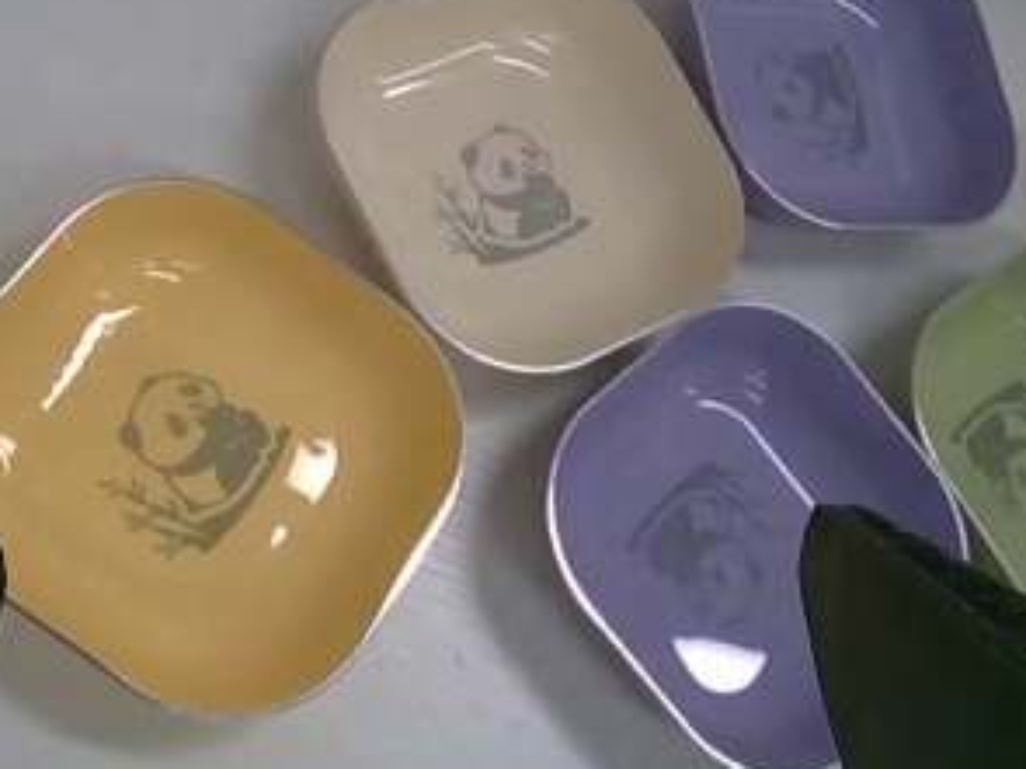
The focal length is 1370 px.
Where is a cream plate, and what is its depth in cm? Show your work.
Pixel: (533, 165)
Edges: (372, 236), (683, 80)
Size in pixels = sqrt((683 - 372)**2 + (236 - 80)**2) = 348 px
Actual size ~ 12.9 cm
Distance = focal length * actual size / size in pixels = 1370 * 12.9 / 348 = 50.8 cm
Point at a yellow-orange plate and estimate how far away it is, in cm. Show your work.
Pixel: (203, 433)
Edges: (60, 632), (324, 256)
Size in pixels = sqrt((324 - 60)**2 + (632 - 256)**2) = 459 px
Actual size ~ 13.6 cm
Distance = focal length * actual size / size in pixels = 1370 * 13.6 / 459 = 40.6 cm
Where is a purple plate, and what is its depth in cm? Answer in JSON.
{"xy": [697, 468], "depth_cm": 47.6}
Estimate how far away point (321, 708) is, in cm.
40.9
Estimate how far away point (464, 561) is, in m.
0.440
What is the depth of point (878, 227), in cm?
51.2
